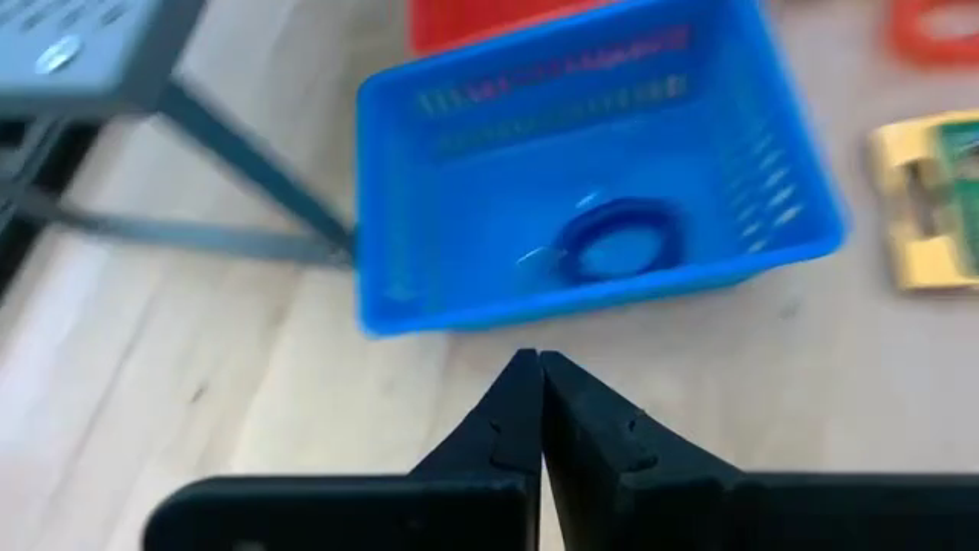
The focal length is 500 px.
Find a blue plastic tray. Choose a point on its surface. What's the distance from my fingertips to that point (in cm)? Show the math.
Where the fingertips would meet: at (539, 366), depth ≈ 11.0 cm
Blue plastic tray: at (627, 101), depth ≈ 22.3 cm
Forward = object depth - fingertip depth = 22.3 - 11.0 = 11.3 cm
Right of the fingertips ≈ 5.1 cm
Down from the fingertips ≈ -10.0 cm
Total distance = sqrt(forward^2 + right^2 + down^2) = sqrt(11.3^2 + 5.1^2 + (-10.0)^2) = 15.9 cm
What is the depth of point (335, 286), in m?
0.245
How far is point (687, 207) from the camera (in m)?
0.210
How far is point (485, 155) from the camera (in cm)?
24.4
